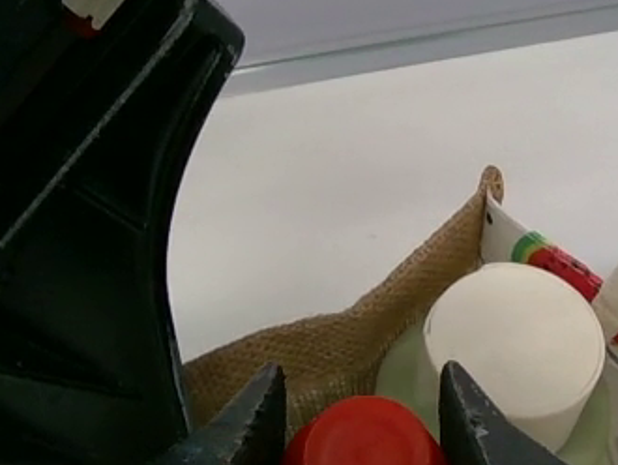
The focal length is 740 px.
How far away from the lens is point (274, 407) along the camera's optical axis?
0.12 m

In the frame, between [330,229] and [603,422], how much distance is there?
0.23 metres

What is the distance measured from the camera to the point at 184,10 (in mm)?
120

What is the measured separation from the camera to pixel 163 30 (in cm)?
12.2

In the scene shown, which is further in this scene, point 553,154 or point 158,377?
point 553,154

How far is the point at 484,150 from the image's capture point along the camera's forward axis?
17.47 inches

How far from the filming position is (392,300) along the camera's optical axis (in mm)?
203

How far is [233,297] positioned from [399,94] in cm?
18.2

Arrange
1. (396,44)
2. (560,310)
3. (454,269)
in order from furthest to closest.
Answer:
(396,44) → (454,269) → (560,310)

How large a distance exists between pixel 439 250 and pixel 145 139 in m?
0.10

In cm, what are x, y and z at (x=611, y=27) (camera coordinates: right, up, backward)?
(22.8, 15.5, -54.3)

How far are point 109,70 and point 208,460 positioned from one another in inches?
2.63

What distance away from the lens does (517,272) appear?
0.20m

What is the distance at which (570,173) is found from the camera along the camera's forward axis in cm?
42.5

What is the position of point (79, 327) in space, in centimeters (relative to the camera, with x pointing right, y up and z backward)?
(-4.5, -1.9, -14.9)

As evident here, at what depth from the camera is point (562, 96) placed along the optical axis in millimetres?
467

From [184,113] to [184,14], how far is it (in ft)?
0.05

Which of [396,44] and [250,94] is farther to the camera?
[396,44]

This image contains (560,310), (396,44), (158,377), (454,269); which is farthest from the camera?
(396,44)

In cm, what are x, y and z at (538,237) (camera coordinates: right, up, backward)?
(6.7, -0.1, -20.8)

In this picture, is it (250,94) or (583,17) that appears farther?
(583,17)

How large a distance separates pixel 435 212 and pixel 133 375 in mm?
283

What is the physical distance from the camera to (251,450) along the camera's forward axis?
0.10 metres
